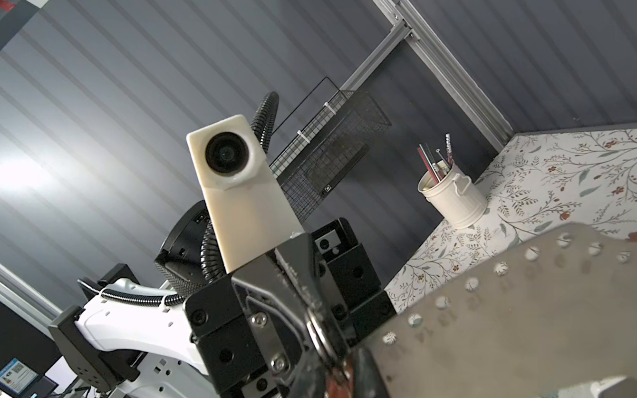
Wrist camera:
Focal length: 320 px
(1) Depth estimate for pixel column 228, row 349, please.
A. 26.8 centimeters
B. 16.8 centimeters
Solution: B
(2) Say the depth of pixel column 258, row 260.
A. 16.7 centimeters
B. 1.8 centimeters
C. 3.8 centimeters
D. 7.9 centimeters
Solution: A
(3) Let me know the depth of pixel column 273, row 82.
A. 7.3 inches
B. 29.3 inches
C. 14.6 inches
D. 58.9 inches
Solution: B
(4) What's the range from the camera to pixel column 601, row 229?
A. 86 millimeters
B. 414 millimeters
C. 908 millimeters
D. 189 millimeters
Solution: B
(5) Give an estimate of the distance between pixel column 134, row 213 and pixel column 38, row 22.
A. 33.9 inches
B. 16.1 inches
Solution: B
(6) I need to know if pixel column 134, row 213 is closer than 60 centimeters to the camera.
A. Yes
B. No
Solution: B
